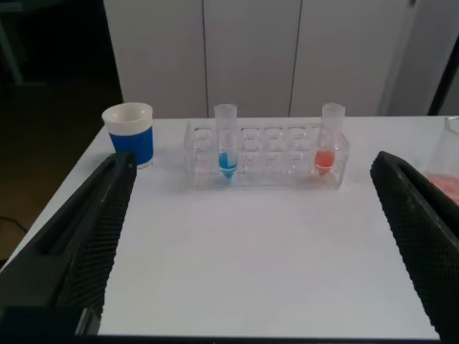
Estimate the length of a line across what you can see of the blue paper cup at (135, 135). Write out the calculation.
True size: about 6.3 cm
Opposite edges: (110, 135), (151, 135)
Size in pixels = 151 - 110 = 41 px
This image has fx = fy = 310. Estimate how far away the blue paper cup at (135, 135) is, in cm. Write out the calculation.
Distance from the camera = focal length * true size / size in pixels = 310 * 6.3 / 41 = 47.6 cm
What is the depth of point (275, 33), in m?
1.284
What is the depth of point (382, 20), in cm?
105.6
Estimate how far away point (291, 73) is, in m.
1.372
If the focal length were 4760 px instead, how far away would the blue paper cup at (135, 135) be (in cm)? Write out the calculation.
Distance from the camera = focal length * true size / size in pixels = 4760 * 6.3 / 41 = 731.4 cm
